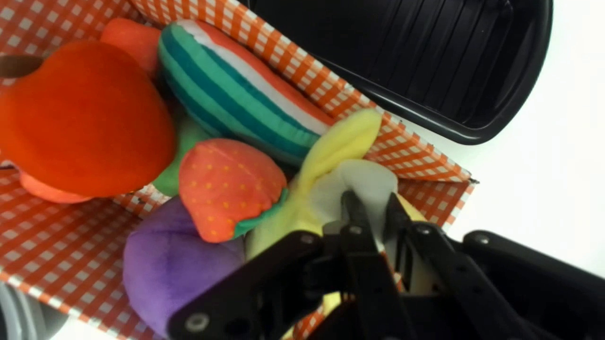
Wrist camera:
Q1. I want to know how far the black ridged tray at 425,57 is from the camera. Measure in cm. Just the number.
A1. 29.6

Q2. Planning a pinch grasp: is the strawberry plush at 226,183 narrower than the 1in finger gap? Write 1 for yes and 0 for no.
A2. 0

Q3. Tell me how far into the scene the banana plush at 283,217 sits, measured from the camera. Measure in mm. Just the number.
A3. 182

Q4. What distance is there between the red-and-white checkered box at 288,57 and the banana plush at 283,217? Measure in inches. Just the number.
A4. 3.4

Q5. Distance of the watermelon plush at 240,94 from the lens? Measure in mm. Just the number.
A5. 181

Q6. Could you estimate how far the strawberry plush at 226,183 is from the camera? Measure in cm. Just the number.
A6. 16.9

